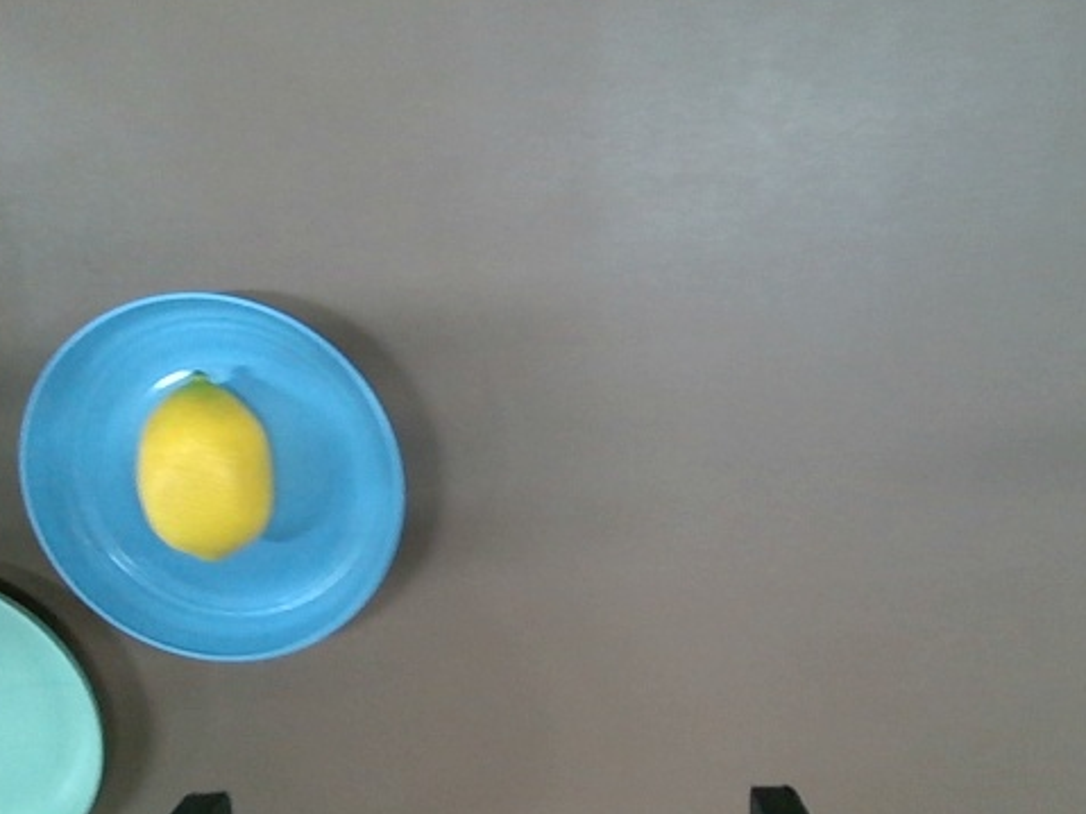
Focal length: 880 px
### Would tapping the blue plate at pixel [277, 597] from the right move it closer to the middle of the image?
no

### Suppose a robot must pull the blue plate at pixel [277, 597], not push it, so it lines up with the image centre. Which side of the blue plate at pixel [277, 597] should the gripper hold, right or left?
right

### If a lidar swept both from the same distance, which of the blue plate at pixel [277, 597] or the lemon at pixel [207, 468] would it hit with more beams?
the blue plate

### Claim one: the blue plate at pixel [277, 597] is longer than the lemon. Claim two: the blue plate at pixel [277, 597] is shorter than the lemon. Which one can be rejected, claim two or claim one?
claim two

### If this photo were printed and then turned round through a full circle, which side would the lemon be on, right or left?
left

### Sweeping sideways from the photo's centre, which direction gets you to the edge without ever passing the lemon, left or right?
right

